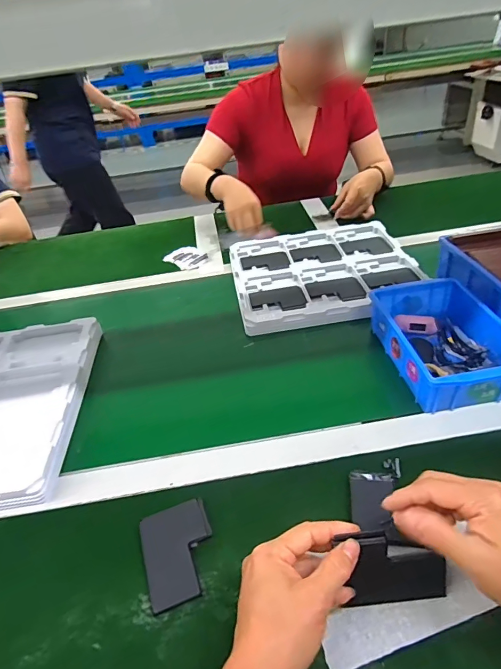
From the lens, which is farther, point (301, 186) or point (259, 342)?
point (301, 186)

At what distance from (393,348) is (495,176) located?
2.797 feet

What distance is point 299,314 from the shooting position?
647mm

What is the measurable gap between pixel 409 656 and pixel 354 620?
4.4cm

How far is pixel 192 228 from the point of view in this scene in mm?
989

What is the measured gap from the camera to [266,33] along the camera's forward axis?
0.897m

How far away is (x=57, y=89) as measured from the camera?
165.0cm

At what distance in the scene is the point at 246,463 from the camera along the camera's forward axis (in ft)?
1.502

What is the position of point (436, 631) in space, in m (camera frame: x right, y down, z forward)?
(0.146, 0.232, 0.321)

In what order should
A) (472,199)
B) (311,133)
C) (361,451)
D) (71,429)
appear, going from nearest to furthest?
(361,451) → (71,429) → (311,133) → (472,199)

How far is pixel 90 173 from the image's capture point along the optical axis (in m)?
1.901

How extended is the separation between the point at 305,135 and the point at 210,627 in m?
1.069

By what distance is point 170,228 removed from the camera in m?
0.969

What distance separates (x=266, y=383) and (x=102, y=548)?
1.049 ft

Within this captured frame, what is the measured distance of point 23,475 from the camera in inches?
17.28

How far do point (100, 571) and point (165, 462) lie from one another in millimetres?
123

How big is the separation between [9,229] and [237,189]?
571 mm

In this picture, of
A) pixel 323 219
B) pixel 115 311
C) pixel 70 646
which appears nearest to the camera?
pixel 70 646

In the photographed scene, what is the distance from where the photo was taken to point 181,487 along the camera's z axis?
444 mm

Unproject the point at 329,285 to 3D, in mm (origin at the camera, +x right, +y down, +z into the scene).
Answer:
(137, -84, 710)

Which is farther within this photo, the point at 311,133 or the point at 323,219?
the point at 311,133

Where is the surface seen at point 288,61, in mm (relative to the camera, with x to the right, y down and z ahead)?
(86, -627, 942)

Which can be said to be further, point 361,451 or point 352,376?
point 352,376
